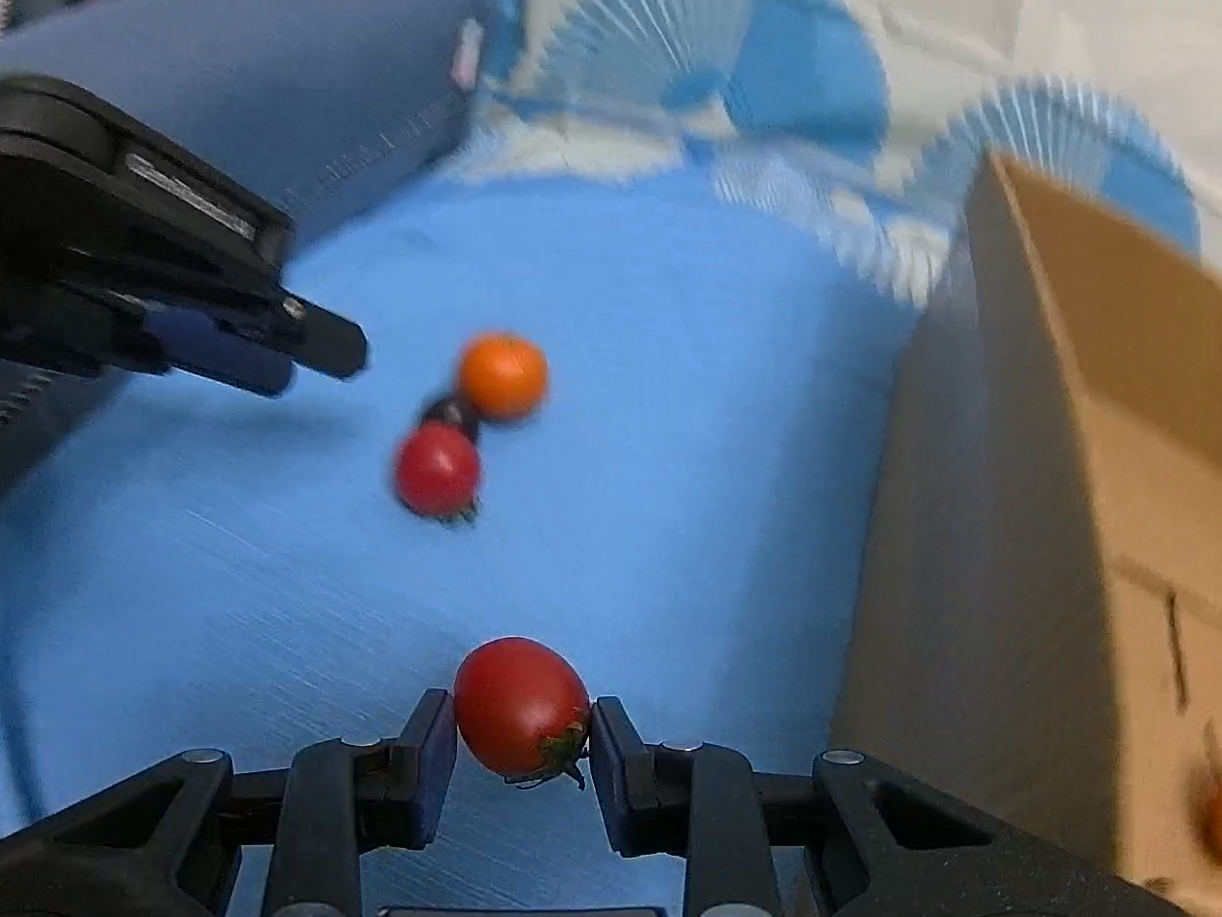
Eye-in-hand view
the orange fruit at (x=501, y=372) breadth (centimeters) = 4
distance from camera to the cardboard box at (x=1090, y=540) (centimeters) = 11
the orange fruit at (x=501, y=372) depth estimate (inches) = 11
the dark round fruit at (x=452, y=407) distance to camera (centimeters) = 28
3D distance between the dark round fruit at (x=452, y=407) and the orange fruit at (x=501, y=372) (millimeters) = 24
